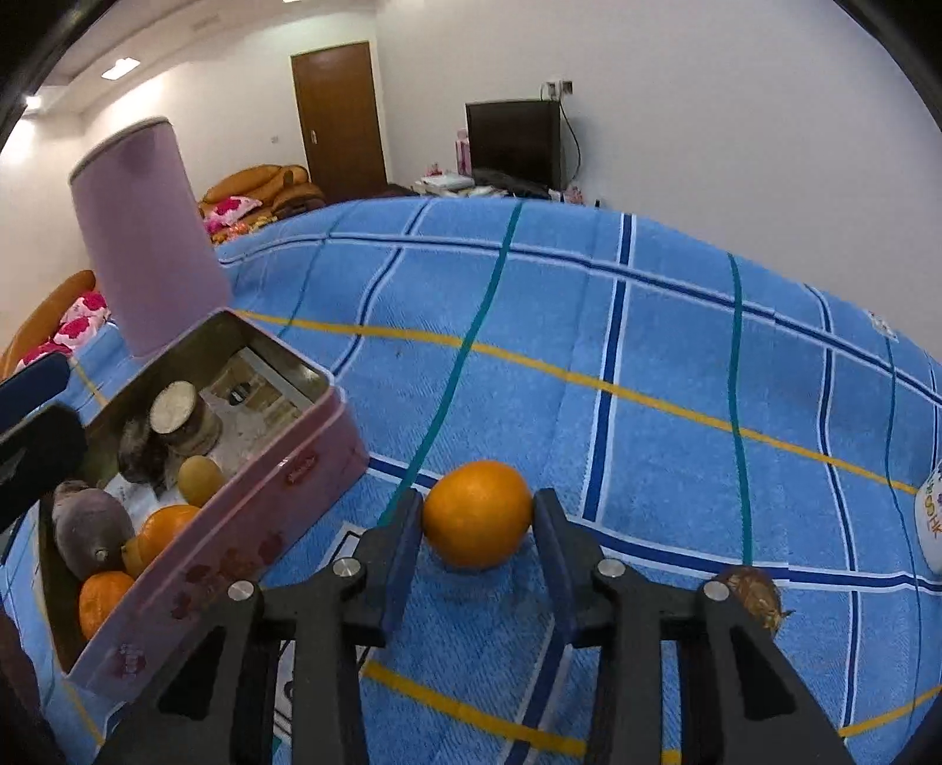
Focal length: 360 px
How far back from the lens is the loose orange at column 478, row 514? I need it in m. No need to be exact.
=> 0.11 m
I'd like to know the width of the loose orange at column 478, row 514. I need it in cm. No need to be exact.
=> 4 cm
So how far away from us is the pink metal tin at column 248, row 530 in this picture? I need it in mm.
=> 109 mm
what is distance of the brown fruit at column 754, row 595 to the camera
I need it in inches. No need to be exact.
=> 3 in
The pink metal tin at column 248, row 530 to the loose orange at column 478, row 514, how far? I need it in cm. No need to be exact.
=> 9 cm
